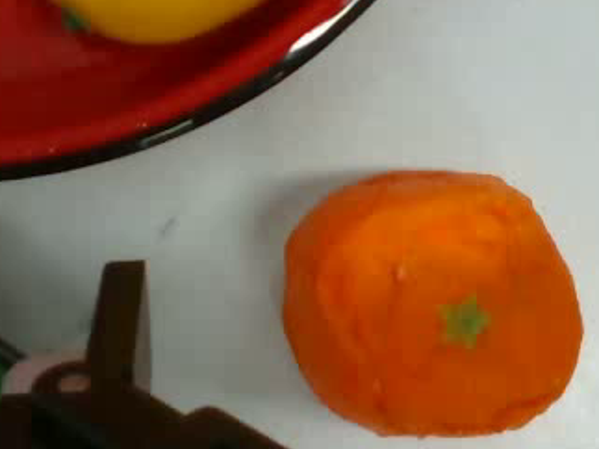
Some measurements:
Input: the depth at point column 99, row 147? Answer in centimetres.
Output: 23cm
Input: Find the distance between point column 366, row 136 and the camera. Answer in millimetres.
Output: 258mm
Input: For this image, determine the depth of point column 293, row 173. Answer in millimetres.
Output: 257mm
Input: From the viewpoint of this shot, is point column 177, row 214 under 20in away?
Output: yes
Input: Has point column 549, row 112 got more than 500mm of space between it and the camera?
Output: no
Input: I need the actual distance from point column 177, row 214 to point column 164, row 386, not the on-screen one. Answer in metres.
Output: 0.04m
